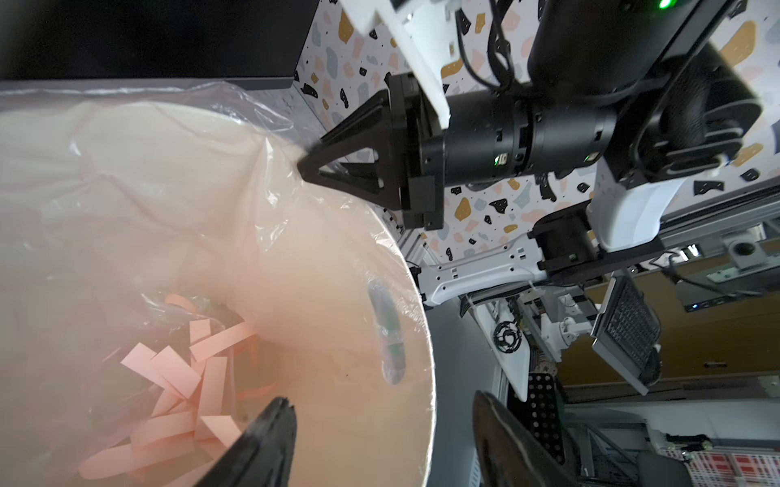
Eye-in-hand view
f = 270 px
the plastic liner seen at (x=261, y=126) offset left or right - Left by 7.5 centimetres.
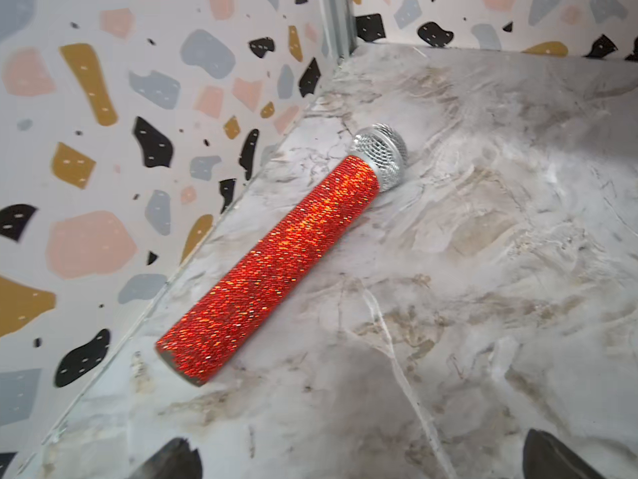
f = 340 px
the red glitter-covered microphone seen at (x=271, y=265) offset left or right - Left by 6.0 centimetres.
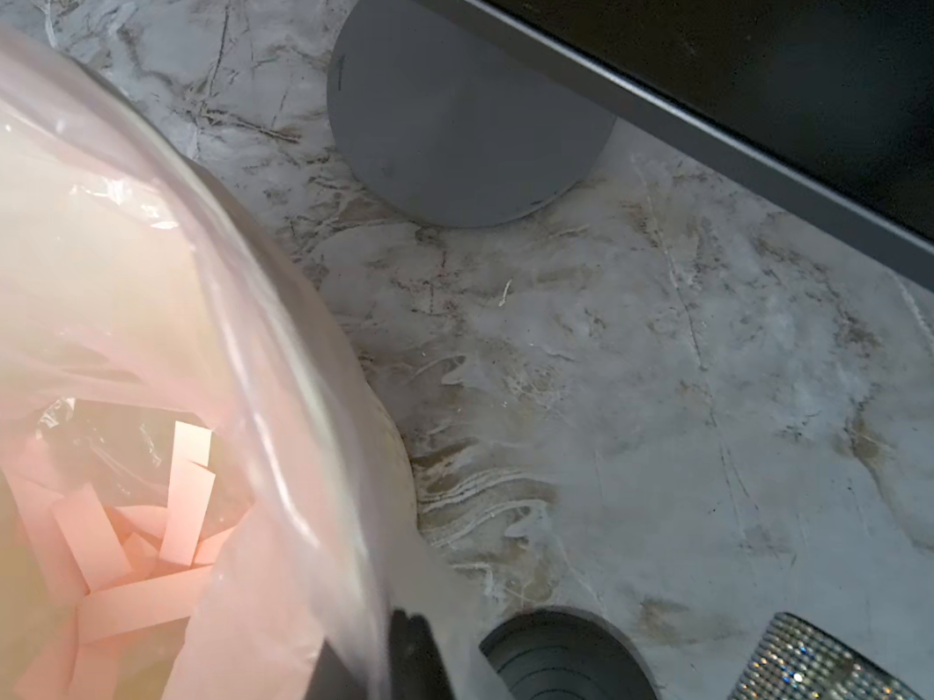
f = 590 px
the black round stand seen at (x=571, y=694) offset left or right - Right by 10.6 centimetres.
